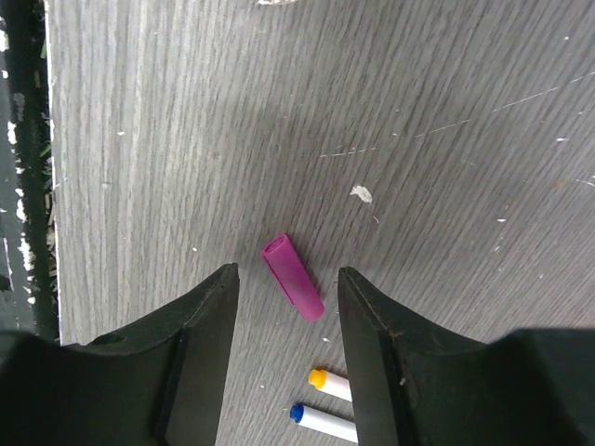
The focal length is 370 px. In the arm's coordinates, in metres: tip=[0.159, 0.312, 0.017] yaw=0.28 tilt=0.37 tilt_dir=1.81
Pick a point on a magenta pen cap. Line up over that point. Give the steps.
Magenta pen cap: at (280, 255)
Spot straight below the gripper: (287, 270)
Error right in the picture: about -0.002 m
Error up in the picture: about 0.008 m
Picture right, in the arm's axes = (cos(yaw), sin(yaw)) = (cos(0.28), sin(0.28)) = (0.961, 0.276)
Picture up, in the arm's axes = (-sin(yaw), cos(yaw)) = (-0.276, 0.961)
Move = error right * picture right + error up * picture up = -0.002 * (0.961, 0.276) + 0.008 * (-0.276, 0.961) = (-0.004, 0.007) m
New position = tip + move = (0.159, 0.312) + (-0.004, 0.007) = (0.155, 0.319) m
Length of the move = sqrt((-0.004)^2 + 0.007^2) = 0.008 m
Already lined up (within 0.02 m)? 0.008 < 0.02, so yes
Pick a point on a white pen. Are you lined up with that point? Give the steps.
White pen: at (307, 417)
Spot straight below the gripper: (287, 270)
Error right in the picture: about 0.011 m
Error up in the picture: about -0.100 m
Picture right, in the arm's axes = (cos(yaw), sin(yaw)) = (cos(0.28), sin(0.28)) = (0.961, 0.276)
Picture up, in the arm's axes = (-sin(yaw), cos(yaw)) = (-0.276, 0.961)
Move = error right * picture right + error up * picture up = 0.011 * (0.961, 0.276) + (-0.100) * (-0.276, 0.961) = (0.038, -0.093) m
New position = tip + move = (0.159, 0.312) + (0.038, -0.093) = (0.197, 0.219) m
Length of the move = sqrt(0.038^2 + (-0.093)^2) = 0.100 m
Lined up (within 0.02 m)? 0.100 >= 0.02, so no
